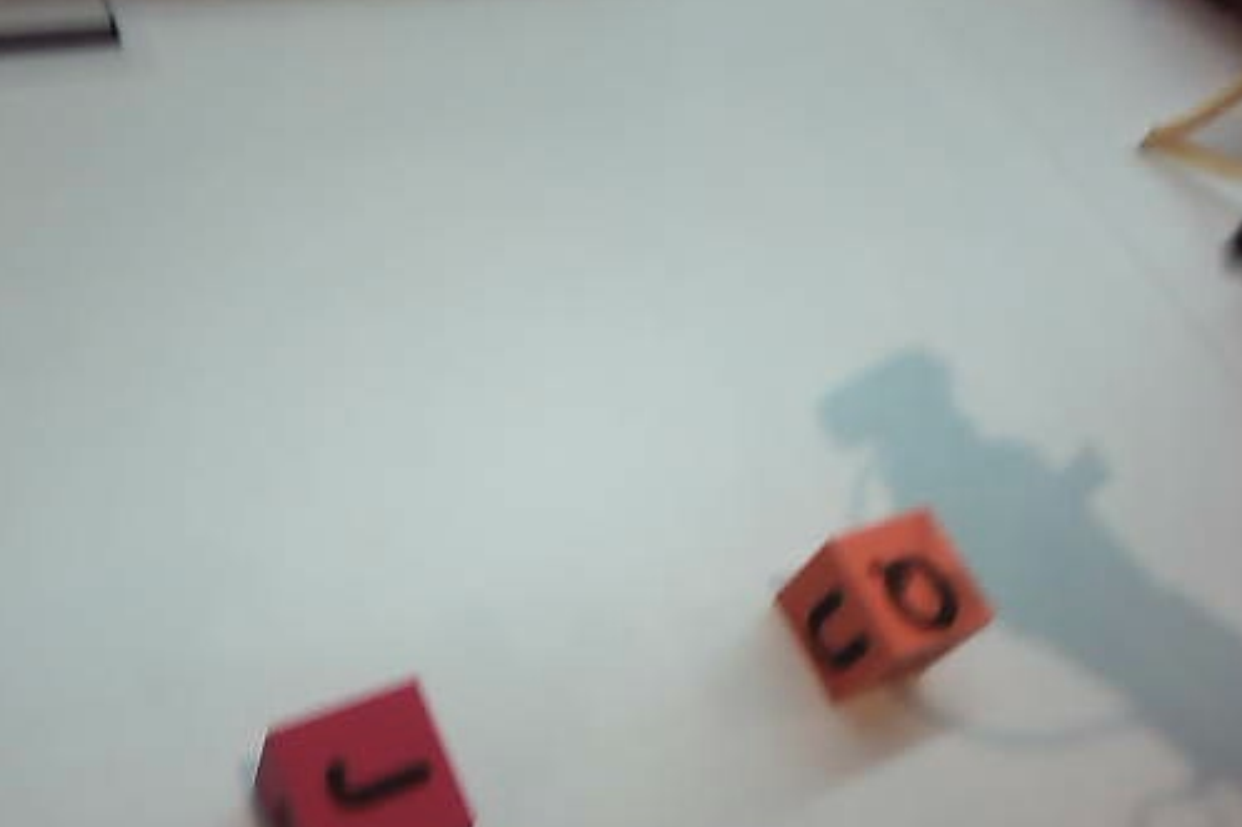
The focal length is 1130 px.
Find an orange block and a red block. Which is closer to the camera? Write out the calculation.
Orange block: pixel (885, 598), depth ≈ 44.4 cm
Red block: pixel (363, 805), depth ≈ 35.0 cm
Depths: 35.0 < 44.4
Closer to the camera: red block
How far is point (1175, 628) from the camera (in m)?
0.542
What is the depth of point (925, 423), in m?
0.572
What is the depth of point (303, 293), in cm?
51.5
